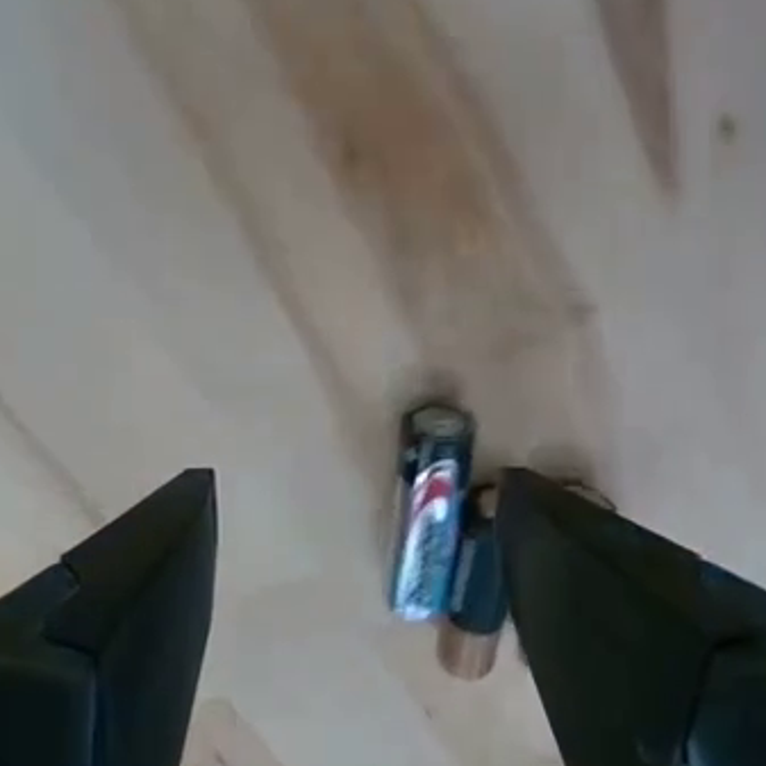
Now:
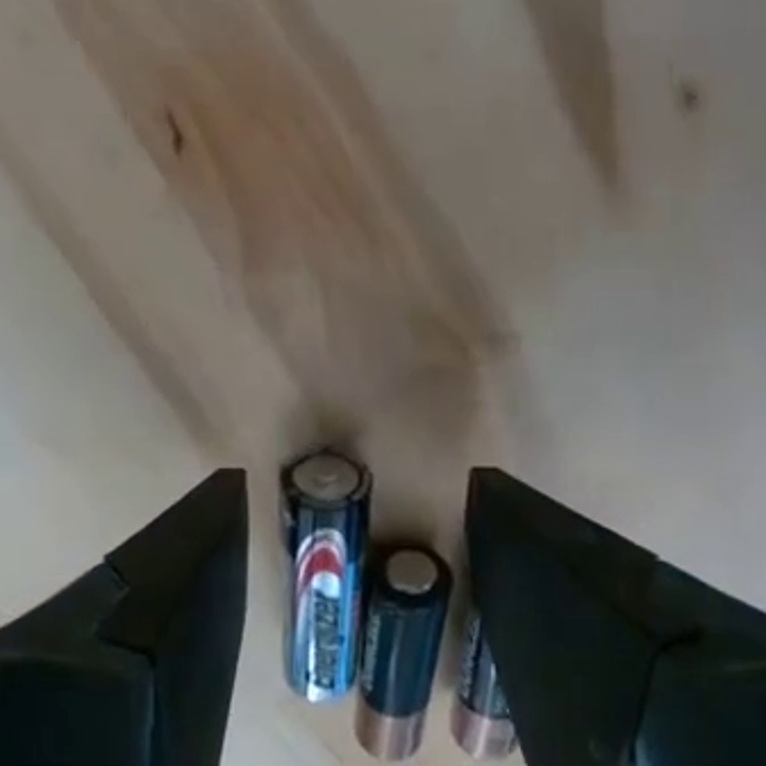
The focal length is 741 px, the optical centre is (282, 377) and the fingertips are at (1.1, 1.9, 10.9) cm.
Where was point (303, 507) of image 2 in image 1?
[425, 442]
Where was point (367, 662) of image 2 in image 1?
[457, 586]
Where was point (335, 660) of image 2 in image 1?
[434, 581]
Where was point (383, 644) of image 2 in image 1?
[475, 568]
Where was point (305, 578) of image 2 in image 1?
[421, 503]
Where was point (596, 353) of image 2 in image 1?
[654, 324]
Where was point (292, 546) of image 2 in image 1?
[409, 476]
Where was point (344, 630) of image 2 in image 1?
[446, 553]
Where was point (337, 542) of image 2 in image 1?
[451, 471]
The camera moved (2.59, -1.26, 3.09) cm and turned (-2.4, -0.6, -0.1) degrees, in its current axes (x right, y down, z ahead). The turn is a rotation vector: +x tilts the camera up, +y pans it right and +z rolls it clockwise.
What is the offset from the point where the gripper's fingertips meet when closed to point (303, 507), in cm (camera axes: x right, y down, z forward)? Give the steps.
Same point in image 1: (425, 442)
Lens distortion: small
Corrected for the turn = (425, 442) rotated by (2.4, 0.6, 0.1) degrees = (433, 411)
Shift in x = 433 - 303 = 130 px
Pixels from centre = 433 - 282 = 151 px
Depth = (focal length · move right - pixels from centre · move ahead) / shift = (741 · 2.59 - 151 · 3.09) / 130 = (1919.19 - 466.59) / 130 = 1452.6 / 130 = 11.2 cm
Right of the camera = (x - centre x) · depth / focal length = (303 - 282) · 11.2 / 741 = 0.3 cm
Down from the camera = (y - centre y) · depth / focal length = (507 - 377) · 11.2 / 741 = 2.0 cm
Offset = (right, down, depth) - fingertips = (0.3, 2.0, 11.2) - (1.1, 1.9, 10.9) = (-0.8, 0.1, 0.3) cm
If I closed now, would that point be between the fingertips? yes
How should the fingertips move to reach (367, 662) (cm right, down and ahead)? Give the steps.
Same point in image 1: (457, 586)
Lens distortion: small
Corrected for the turn = (457, 586) rotated by (2.4, 0.6, 0.1) degrees = (463, 554)
Shift in y = 554 - 662 = -108 px
Pixels from centre = 554 - 377 = 177 px
Depth = (focal length · move down - pixels from centre · move ahead) / shift = (741 · (-1.26) - 177 · 3.09) / (-108) = (-933.66 - 546.93) / (-108) = -1480.59 / (-108) = 13.7 cm
Right of the camera = (x - centre x) · depth / focal length = (367 - 282) · 13.7 / 741 = 1.6 cm
Down from the camera = (y - centre y) · depth / focal length = (662 - 377) · 13.7 / 741 = 5.3 cm
Offset = (right, down, depth) - fingertips = (1.6, 5.3, 13.7) - (1.1, 1.9, 10.9) = (0.5, 3.4, 2.8) cm
If I closed now, would that point be between the fingertips? no
